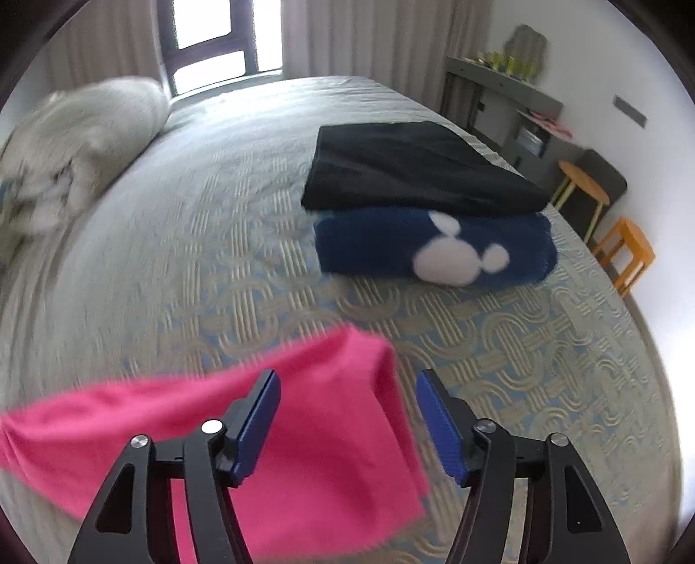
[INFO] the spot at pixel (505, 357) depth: 24.1 centimetres
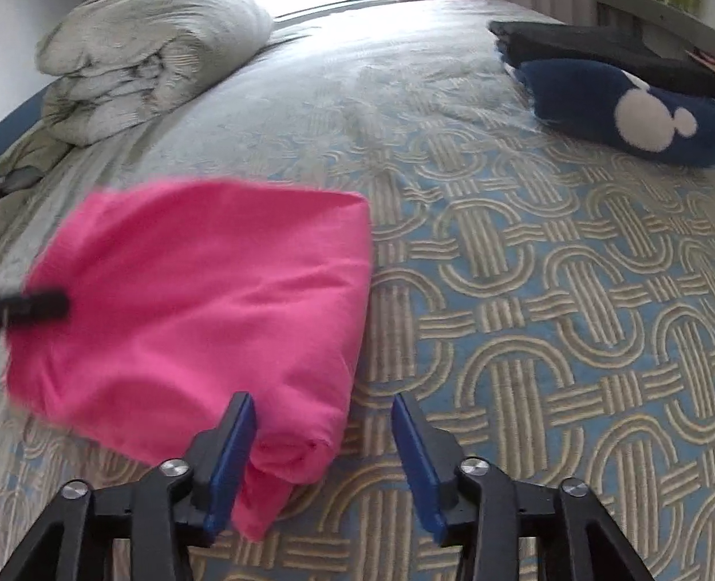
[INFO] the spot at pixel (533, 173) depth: 25.2 centimetres
